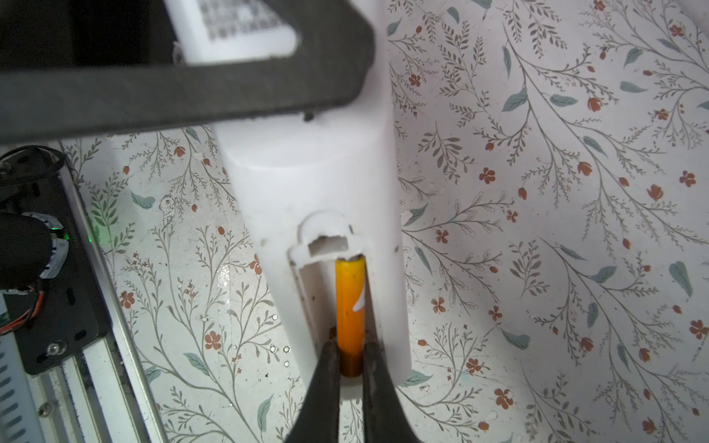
how much deeper in the frame is the surface at [156, 295] than the remote control at [307, 184]
Report lengths in cm. Roughly is fine. Number only. 18
Calculate the distance from the surface at [482, 209] to the surface at [200, 142]. Report lengths in cm. Roughly is fine. Number only. 31
Compute the depth of the surface at [310, 172] in camera coordinates. Report lengths in cm. Roughly is fine. Number only. 6
Is the surface at [641, 17] set back farther from the camera than the surface at [535, 342]? yes
Q: distance between the surface at [156, 295] and the remote control at [307, 184], in cm? Roughly is fine. Number only. 26
Could you check if the surface at [622, 286] is closer to the camera than 20 centimetres? no
So how far away from us is the surface at [482, 209] in this picture, in cm? Roughly is fine. Number only. 26
How far away from the viewer does the surface at [200, 142] sit, in cm? Roughly is fine. Number only. 27
